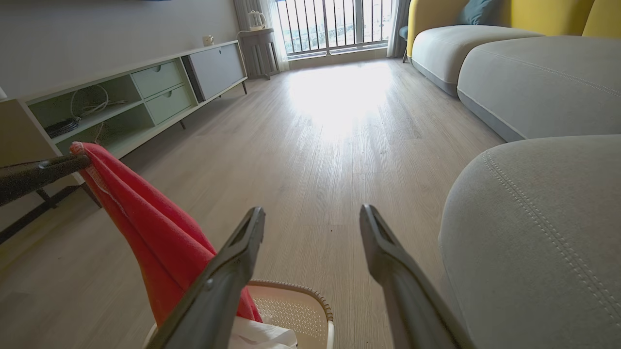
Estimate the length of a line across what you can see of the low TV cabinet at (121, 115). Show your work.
True size ≈ 38.4 cm
Endpoints: (110, 71), (131, 150)
Size in pixels = sqrt((131 - 110)^2 + (150 - 71)^2) = 82 px
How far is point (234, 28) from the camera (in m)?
2.927
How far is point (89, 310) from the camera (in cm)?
64.7
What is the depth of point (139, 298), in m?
0.656
